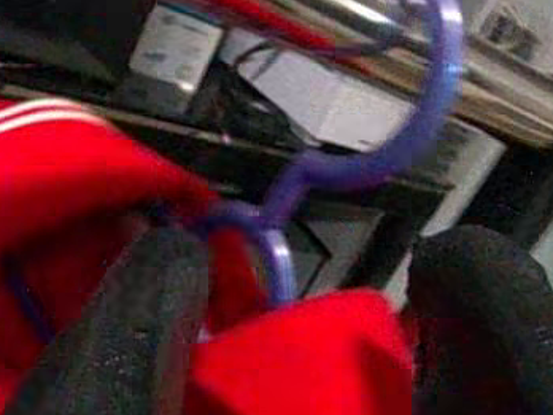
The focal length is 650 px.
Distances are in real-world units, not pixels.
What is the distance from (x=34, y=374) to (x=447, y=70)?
0.11 m

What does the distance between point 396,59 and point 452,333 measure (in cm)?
7.3

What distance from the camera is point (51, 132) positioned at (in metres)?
0.17

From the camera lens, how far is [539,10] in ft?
3.24

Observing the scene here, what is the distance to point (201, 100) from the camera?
0.82 metres

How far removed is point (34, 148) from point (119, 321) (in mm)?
110

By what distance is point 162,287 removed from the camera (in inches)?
3.20

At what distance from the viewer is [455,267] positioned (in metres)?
0.09

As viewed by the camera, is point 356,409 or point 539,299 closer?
point 539,299

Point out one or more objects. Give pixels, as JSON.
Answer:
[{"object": "purple hanger hook", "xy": [439, 69]}]

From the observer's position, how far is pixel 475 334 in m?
0.08

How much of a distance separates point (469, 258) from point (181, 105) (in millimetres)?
728

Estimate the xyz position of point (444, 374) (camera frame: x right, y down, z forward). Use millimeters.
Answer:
(22, 22, 88)

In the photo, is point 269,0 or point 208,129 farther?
point 208,129

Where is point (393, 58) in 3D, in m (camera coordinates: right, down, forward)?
(0.025, -0.032, 0.140)

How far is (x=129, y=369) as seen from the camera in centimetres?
6.8

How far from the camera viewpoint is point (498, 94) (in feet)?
0.54

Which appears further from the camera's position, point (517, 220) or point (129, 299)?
point (517, 220)
